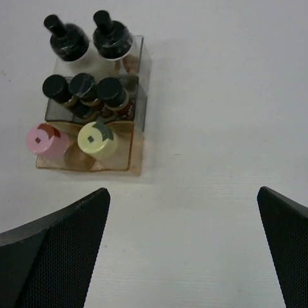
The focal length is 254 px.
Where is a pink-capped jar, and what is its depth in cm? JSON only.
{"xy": [43, 140], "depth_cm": 35.7}
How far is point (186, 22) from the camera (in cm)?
50.6
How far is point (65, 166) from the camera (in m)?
0.406
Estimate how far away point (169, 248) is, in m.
0.401
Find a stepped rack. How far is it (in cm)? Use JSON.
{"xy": [136, 157], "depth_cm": 40.9}
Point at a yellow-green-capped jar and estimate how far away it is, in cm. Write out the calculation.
Location: (97, 140)
Edge pixels: (80, 129), (115, 151)
Apparent size = √((115 - 80)² + (151 - 129)²) = 41 px
True size ≈ 5.7 cm
Distance from the camera = focal length × true size / apparent size = 254 × 5.7 / 41 = 35.3 cm
